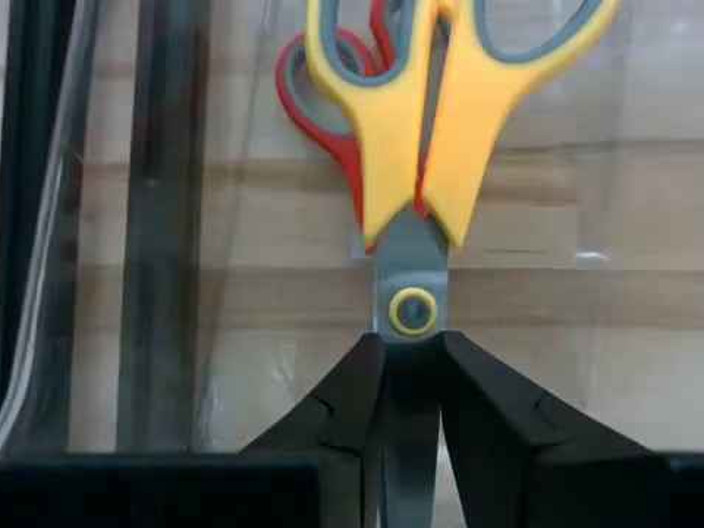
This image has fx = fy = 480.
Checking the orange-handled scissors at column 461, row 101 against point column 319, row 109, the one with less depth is the orange-handled scissors at column 461, row 101.
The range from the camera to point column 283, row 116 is 193mm.
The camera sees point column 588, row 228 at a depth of 170mm.
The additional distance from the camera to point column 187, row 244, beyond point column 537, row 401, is 122mm.
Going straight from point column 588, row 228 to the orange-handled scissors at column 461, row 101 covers 101mm.
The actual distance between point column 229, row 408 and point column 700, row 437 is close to 173mm.
